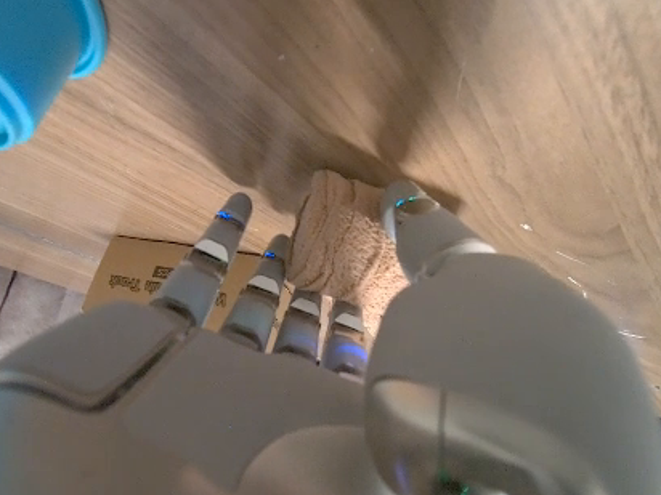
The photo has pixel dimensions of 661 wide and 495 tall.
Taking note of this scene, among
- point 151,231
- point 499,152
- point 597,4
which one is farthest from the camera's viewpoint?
point 151,231

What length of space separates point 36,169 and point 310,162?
19.0cm

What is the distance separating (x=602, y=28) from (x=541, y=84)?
0.018 metres

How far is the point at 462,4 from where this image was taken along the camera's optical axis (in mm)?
99

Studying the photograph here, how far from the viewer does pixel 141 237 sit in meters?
0.298

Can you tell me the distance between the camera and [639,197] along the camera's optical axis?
150 mm

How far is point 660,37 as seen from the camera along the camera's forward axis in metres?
0.099

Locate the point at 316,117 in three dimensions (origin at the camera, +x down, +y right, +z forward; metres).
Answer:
(-0.047, -0.006, 0.143)

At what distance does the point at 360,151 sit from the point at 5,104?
0.117 metres

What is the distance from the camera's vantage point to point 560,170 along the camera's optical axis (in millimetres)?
145

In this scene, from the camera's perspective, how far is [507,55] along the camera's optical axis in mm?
109

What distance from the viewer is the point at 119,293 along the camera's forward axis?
27.6 centimetres

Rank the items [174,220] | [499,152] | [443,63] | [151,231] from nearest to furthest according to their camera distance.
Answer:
[443,63] → [499,152] → [174,220] → [151,231]

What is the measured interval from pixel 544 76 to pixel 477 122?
0.023 metres

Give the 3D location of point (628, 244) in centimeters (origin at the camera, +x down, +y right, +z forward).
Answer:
(-0.1, 14.3, 17.9)

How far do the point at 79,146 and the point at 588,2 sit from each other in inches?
8.77

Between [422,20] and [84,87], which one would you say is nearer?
[422,20]

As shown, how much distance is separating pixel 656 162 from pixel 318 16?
126 millimetres

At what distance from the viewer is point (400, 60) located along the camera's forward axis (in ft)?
0.381

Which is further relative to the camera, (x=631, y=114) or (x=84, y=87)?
(x=84, y=87)

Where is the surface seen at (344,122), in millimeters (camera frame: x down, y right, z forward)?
(-45, 5, 143)

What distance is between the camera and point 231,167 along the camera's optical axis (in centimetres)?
18.3

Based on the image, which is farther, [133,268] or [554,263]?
[133,268]
